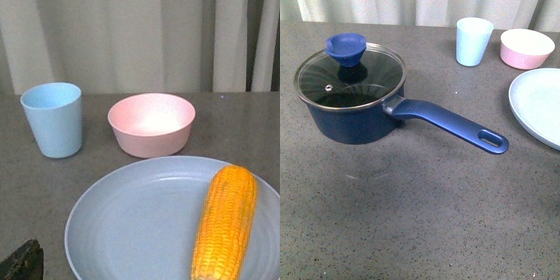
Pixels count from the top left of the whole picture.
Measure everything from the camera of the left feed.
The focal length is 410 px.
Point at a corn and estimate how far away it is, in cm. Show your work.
Location: (223, 228)
Opposite edges: (199, 226), (250, 239)
Size in the image = √((250 − 199)² + (239 − 226)²) = 53 px
Actual size ≈ 4.8 cm
Depth = focal length × actual size / size in the image = 410 × 4.8 / 53 = 37.1 cm
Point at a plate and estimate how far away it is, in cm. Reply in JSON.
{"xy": [125, 234], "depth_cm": 42.4}
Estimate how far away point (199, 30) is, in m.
0.684
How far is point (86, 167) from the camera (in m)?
0.535
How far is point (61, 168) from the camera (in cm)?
53.3
